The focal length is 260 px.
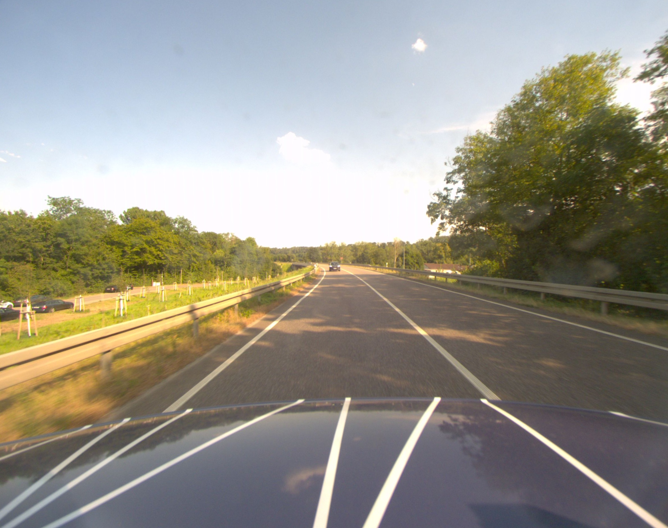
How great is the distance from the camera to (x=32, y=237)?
138ft

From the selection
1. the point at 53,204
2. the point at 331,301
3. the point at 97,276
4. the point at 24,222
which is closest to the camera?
the point at 331,301

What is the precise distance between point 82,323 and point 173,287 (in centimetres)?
4654

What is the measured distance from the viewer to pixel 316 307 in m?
9.90

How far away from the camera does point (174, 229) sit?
78563 millimetres

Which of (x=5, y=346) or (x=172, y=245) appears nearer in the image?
(x=5, y=346)

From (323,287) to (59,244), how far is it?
58.6m

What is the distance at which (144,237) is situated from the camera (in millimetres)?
64725

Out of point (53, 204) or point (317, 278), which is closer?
point (317, 278)

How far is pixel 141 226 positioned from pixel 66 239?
1830cm

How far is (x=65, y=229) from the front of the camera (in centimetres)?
4626

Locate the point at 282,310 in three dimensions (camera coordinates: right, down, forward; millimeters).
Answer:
(-1882, 1664, 9465)

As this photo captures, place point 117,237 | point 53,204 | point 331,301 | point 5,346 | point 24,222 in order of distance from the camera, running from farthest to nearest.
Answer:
point 53,204
point 117,237
point 24,222
point 5,346
point 331,301

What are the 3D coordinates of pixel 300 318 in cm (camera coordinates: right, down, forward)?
(-105, 166, 809)

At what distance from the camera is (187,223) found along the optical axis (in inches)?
3129

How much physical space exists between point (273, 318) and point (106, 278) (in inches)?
2529

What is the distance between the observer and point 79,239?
50290 mm

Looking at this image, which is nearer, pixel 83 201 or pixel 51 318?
pixel 51 318

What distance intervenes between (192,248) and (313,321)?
267 ft

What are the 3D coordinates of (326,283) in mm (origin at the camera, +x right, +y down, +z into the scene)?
(-717, 1559, 20951)

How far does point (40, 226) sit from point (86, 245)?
35.8 feet

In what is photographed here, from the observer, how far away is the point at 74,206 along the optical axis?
6971cm

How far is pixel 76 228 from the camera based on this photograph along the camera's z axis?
47.5 metres
